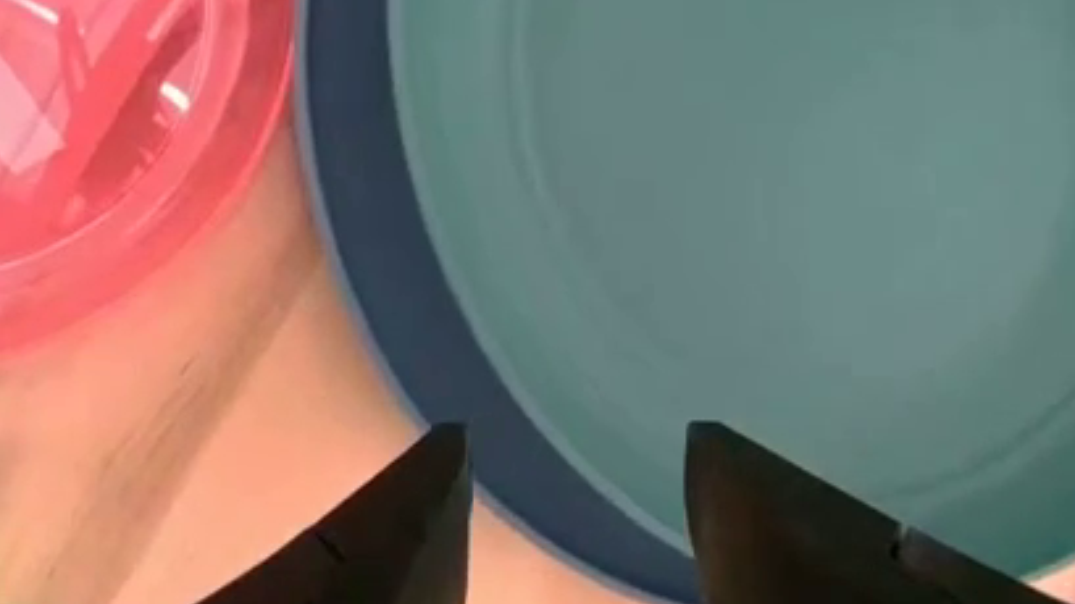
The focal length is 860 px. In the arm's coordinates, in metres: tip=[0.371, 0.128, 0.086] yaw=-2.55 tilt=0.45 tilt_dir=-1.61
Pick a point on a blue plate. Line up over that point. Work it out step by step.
Blue plate: at (369, 308)
Where the gripper would land: (467, 396)
Error right in the picture ≈ -0.019 m
Error up in the picture ≈ 0.018 m
Picture right, in the arm's axes = (cos(yaw), sin(yaw)) = (cos(-2.55), sin(-2.55)) = (-0.830, -0.558)
Picture up, in the arm's axes = (-sin(yaw), cos(yaw)) = (0.558, -0.830)
Move = error right * picture right + error up * picture up = -0.019 * (-0.830, -0.558) + 0.018 * (0.558, -0.830) = (0.026, -0.004) m
New position = tip + move = (0.371, 0.128) + (0.026, -0.004) = (0.397, 0.124) m
Length of the move = sqrt(0.026^2 + (-0.004)^2) = 0.026 m
Lined up already (within 0.02 m)? 0.026 >= 0.02, so no
